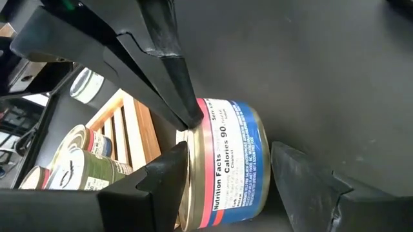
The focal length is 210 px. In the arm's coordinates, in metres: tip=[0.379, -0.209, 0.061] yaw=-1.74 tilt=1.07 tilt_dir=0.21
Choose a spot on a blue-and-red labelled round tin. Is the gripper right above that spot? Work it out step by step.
Blue-and-red labelled round tin: at (233, 163)
Spot straight below the gripper: (227, 154)
Error right in the picture ≈ 0.004 m
Error up in the picture ≈ -0.007 m
Picture right, in the arm's axes = (cos(yaw), sin(yaw)) = (cos(-1.74), sin(-1.74)) = (-0.168, -0.986)
Picture up, in the arm's axes = (-sin(yaw), cos(yaw)) = (0.986, -0.168)
Move = error right * picture right + error up * picture up = 0.004 * (-0.168, -0.986) + (-0.007) * (0.986, -0.168) = (-0.008, -0.003) m
Target = tip + move = (0.379, -0.209) + (-0.008, -0.003) = (0.371, -0.212) m
Length of the move = sqrt((-0.008)^2 + (-0.003)^2) = 0.009 m
Lined up (within 0.02 m)? 0.009 < 0.02, so yes
